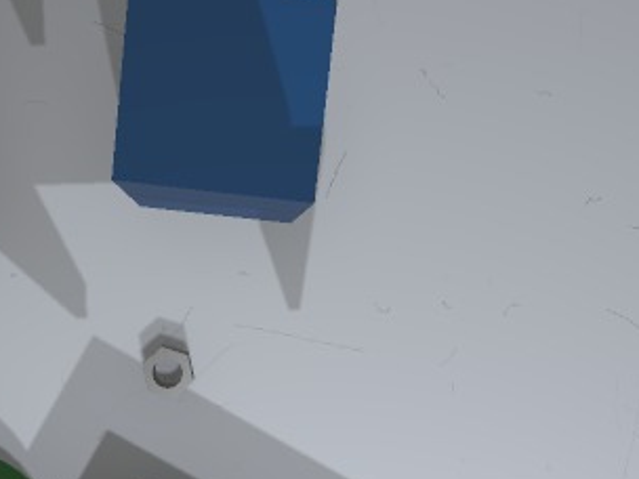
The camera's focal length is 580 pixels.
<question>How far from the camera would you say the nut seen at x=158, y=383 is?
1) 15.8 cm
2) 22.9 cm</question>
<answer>2)</answer>
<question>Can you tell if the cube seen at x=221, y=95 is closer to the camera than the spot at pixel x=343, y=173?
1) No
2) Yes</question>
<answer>2)</answer>
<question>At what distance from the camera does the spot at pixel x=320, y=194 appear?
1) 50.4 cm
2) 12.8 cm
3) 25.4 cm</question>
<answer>3)</answer>
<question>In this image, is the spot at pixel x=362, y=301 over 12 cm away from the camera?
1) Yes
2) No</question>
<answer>1)</answer>
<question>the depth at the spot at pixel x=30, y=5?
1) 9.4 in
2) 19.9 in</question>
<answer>1)</answer>
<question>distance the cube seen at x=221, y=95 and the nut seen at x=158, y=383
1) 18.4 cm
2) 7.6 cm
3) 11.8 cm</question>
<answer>3)</answer>
